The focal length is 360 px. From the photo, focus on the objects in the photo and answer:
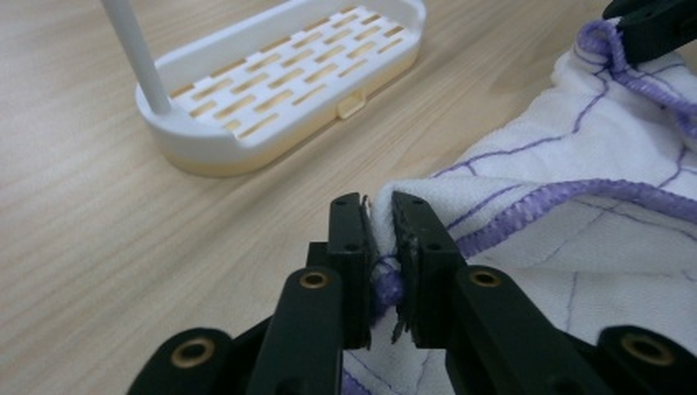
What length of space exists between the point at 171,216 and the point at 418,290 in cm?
11.2

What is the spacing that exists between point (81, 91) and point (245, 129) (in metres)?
0.099

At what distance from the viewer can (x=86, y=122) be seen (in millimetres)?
170

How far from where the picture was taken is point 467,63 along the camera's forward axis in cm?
22.1

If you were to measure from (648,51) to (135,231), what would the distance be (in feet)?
0.782

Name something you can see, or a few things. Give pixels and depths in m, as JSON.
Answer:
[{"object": "cloth", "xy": [576, 165], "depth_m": 0.120}]

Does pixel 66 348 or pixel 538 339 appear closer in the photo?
pixel 538 339

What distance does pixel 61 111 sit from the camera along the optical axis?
0.569 ft

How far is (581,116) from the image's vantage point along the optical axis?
0.146 m

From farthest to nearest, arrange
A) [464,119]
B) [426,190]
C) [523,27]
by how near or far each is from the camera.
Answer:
1. [523,27]
2. [464,119]
3. [426,190]

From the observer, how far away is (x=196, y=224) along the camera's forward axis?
14.3 cm

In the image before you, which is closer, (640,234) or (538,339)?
(538,339)

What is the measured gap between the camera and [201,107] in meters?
0.164

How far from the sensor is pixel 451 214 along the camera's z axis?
97mm

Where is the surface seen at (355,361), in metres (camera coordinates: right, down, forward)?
(0.002, 0.044, 0.096)

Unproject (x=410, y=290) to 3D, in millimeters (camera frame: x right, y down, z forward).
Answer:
(13, 20, 77)

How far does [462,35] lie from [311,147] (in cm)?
14.5

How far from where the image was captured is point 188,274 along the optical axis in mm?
131
